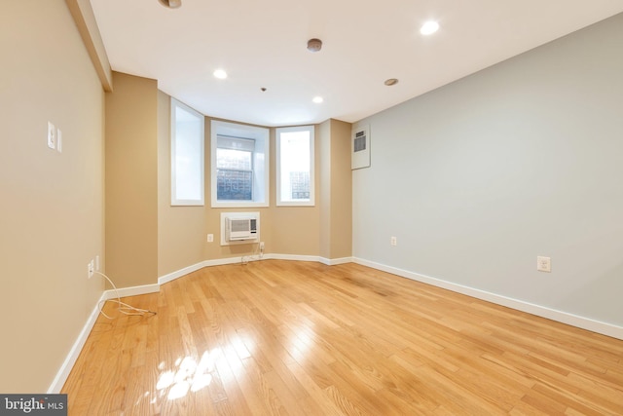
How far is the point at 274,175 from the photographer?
4.23 metres

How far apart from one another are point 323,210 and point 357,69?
2.14 m

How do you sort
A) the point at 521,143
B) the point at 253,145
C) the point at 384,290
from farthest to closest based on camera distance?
the point at 253,145 → the point at 384,290 → the point at 521,143

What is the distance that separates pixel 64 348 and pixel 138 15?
7.12ft

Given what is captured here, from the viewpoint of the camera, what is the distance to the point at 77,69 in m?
1.61

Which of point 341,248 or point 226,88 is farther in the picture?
point 341,248

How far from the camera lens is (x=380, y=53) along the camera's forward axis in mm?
2152

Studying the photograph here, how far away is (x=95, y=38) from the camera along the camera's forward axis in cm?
178

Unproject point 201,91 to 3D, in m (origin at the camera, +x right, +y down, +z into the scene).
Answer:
(-1.31, -1.38, 2.86)

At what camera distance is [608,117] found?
175 centimetres

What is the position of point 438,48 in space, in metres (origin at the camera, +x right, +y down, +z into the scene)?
(1.10, -1.38, 2.08)

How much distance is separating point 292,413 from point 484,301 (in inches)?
87.0

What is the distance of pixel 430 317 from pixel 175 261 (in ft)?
9.79

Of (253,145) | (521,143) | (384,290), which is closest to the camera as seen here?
(521,143)

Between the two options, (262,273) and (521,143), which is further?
(262,273)

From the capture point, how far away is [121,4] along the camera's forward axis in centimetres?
162

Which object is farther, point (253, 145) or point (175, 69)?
point (253, 145)

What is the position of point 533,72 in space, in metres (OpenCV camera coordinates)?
(1.92, -1.17, 2.09)

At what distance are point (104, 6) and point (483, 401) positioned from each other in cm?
321

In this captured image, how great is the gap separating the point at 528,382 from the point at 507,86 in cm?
237

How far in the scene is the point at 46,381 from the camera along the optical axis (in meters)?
1.10

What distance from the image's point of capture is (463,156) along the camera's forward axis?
259cm

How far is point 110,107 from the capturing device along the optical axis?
2371mm
